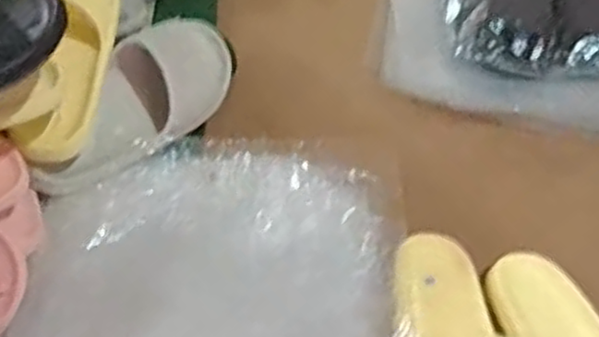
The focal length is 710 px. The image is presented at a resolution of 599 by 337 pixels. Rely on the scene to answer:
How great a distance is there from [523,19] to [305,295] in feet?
1.418

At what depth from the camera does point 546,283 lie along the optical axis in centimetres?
67.4

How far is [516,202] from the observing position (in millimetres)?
811

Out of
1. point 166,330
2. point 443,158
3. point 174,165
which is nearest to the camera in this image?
point 166,330

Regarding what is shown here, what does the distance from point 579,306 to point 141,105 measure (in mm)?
443

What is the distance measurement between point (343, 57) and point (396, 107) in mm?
95

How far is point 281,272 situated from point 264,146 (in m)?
0.144

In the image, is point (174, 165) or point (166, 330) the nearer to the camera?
point (166, 330)

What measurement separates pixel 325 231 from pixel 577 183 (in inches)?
12.45

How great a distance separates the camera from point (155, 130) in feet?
2.281

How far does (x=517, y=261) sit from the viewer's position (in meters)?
0.693

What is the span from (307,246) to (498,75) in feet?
1.104

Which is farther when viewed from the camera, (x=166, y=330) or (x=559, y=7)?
(x=559, y=7)

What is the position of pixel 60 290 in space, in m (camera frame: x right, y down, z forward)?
(-0.206, 0.105, 0.584)

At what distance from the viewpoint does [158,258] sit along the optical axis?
63.0 cm

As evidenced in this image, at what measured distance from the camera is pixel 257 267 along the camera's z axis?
64.0 centimetres

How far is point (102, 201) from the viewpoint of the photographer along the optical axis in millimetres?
651

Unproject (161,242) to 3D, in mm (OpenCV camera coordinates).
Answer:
(-128, 68, 640)

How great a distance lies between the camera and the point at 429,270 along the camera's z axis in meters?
0.652

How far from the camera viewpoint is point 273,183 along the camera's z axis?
2.286 ft

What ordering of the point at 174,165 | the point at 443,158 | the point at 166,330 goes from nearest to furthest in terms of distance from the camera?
the point at 166,330
the point at 174,165
the point at 443,158

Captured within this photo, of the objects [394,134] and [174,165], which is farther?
[394,134]

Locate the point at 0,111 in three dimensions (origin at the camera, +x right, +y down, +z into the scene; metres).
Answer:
(-0.236, -0.046, 0.538)
